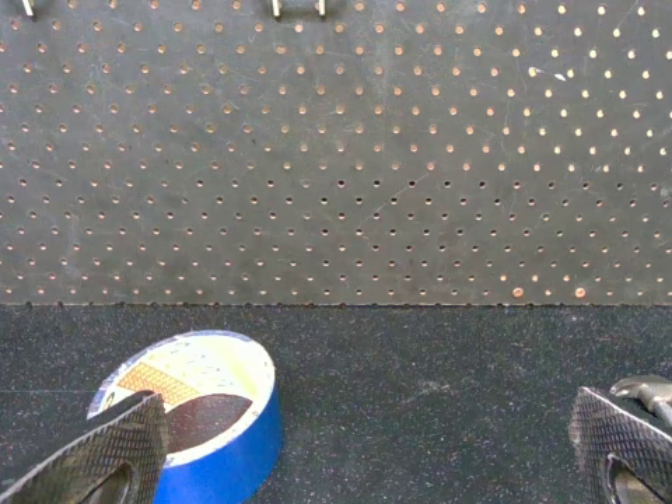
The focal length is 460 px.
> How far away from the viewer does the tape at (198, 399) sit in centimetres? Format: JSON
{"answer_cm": 29.8}
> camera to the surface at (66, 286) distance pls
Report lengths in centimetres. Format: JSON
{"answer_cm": 38.7}
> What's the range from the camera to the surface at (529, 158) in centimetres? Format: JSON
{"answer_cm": 32.3}
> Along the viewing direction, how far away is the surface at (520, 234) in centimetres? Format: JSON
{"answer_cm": 34.6}
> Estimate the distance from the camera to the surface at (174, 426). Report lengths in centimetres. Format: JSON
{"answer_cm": 28.2}
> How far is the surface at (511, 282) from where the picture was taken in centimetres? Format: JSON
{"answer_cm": 36.3}
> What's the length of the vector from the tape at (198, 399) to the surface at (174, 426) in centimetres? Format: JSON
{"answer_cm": 2.2}
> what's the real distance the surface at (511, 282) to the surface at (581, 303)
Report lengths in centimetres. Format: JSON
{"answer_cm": 6.5}
